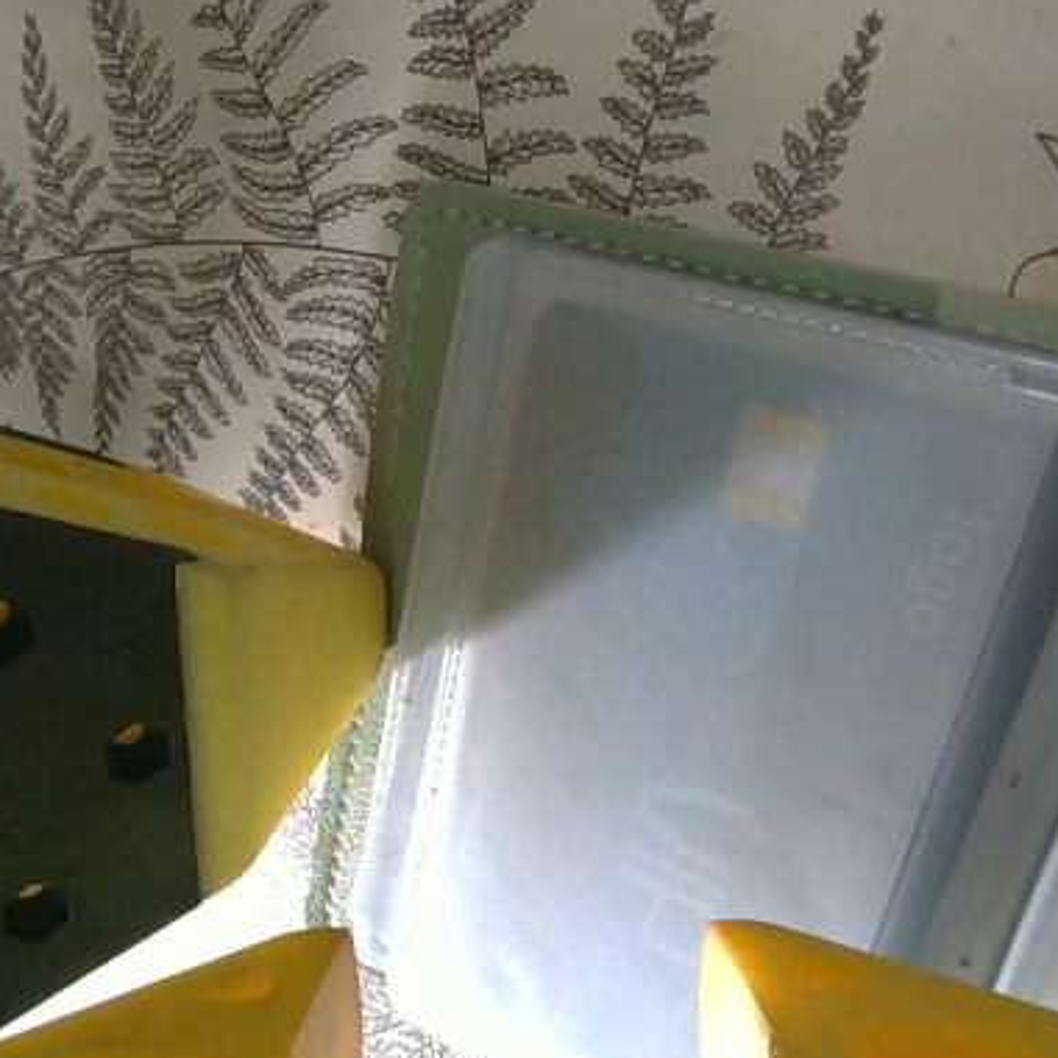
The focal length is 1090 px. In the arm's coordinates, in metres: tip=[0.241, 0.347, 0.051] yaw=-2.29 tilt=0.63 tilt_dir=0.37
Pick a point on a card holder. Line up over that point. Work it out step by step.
Card holder: pixel (817, 619)
Spot straight below the gripper: (662, 865)
Gap right in the image ≈ 0.016 m
Gap up in the image ≈ 0.029 m
Image right, in the arm's axes = (cos(yaw), sin(yaw)) = (cos(-2.29), sin(-2.29)) = (-0.659, -0.752)
Image up, in the arm's axes = (-sin(yaw), cos(yaw)) = (0.752, -0.659)
Move = gap right * image right + gap up * image up = 0.016 * (-0.659, -0.752) + 0.029 * (0.752, -0.659) = (0.011, -0.031) m
Goal = tip + move = (0.241, 0.347) + (0.011, -0.031) = (0.252, 0.316) m
Distance to move = sqrt(0.011^2 + (-0.031)^2) = 0.033 m
Lined up already (within 0.02 m)? 0.033 >= 0.02, so no
